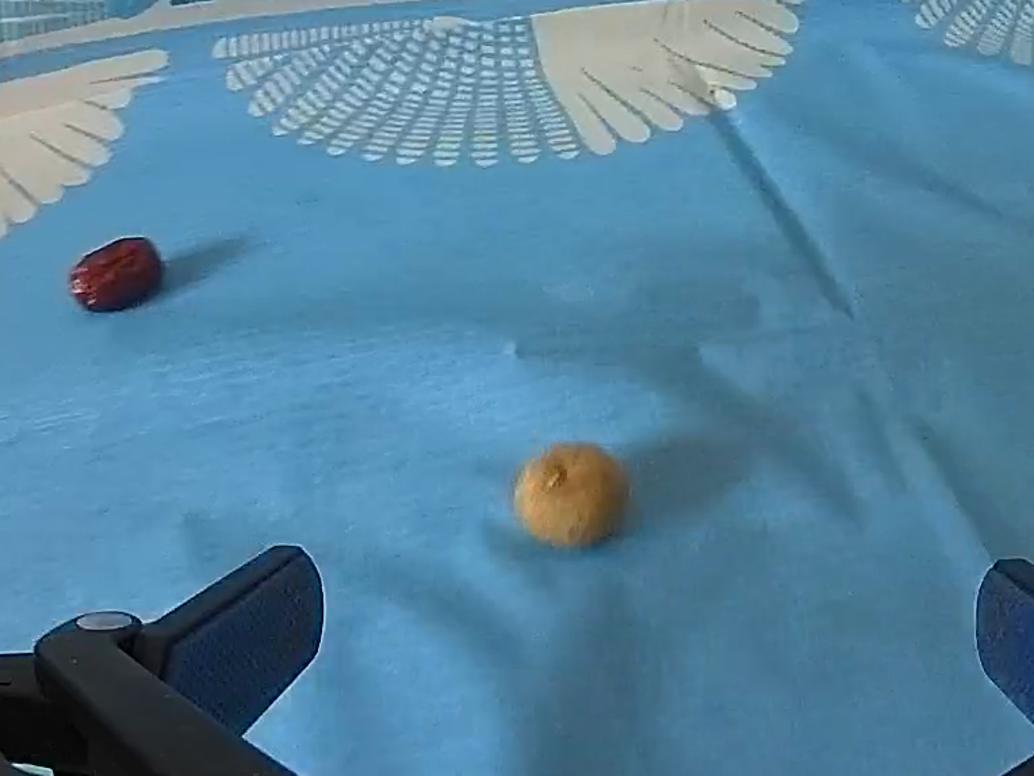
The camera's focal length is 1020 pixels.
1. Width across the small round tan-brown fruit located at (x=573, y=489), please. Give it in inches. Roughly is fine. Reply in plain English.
From the image, the width of the small round tan-brown fruit located at (x=573, y=489) is estimated at 1 inch.
